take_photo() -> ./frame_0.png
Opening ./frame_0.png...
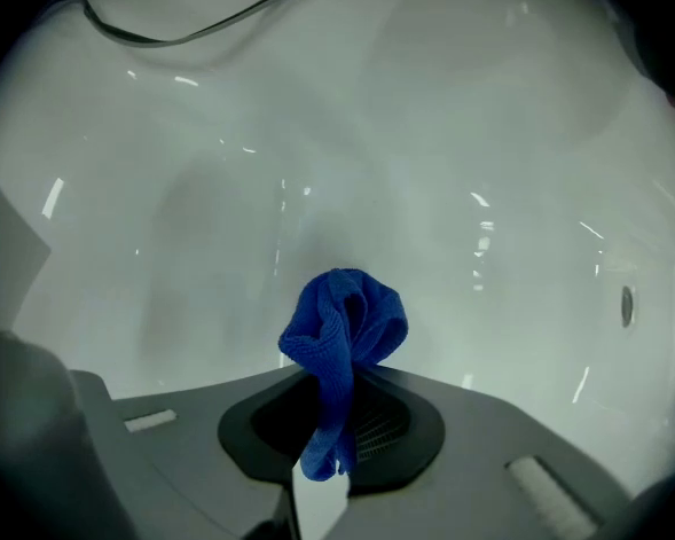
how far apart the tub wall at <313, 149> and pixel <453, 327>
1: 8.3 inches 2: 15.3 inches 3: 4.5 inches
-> 1
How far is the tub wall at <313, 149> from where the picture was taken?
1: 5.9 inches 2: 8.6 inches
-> 1
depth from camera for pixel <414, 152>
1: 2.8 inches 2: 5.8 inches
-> 2
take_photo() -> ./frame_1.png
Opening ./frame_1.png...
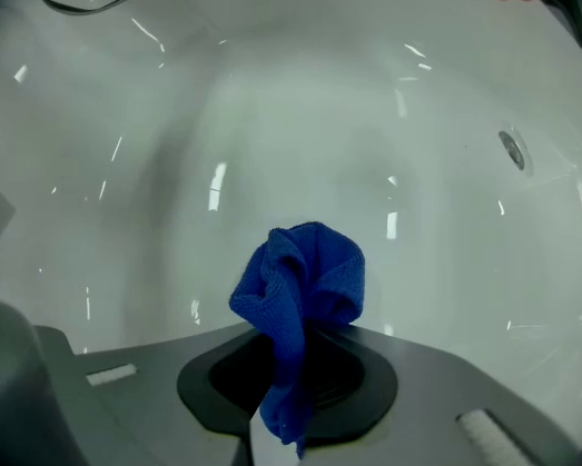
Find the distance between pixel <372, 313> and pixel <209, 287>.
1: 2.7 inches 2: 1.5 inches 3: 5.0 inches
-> 3
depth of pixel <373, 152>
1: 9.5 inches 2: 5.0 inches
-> 2
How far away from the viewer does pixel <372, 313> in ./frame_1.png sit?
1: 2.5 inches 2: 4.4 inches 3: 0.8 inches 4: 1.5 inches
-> 2
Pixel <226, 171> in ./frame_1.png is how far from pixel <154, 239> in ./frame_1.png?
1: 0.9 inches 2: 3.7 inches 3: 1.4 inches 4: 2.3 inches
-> 2
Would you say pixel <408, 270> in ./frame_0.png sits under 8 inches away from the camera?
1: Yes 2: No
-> 1
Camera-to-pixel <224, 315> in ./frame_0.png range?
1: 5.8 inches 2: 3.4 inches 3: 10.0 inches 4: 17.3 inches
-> 1
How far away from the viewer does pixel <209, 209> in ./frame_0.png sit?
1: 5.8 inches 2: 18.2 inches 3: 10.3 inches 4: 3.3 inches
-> 1
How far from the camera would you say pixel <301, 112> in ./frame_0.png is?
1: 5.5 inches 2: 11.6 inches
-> 1
